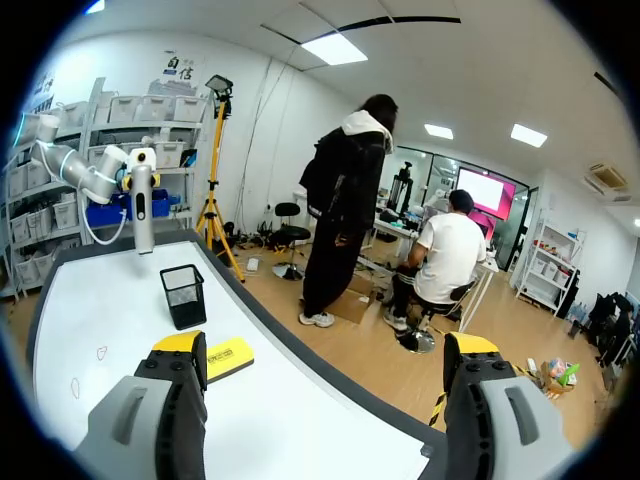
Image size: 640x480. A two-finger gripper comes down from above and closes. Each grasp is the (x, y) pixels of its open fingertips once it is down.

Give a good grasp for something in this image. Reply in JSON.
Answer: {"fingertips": [[162, 297], [204, 286]]}

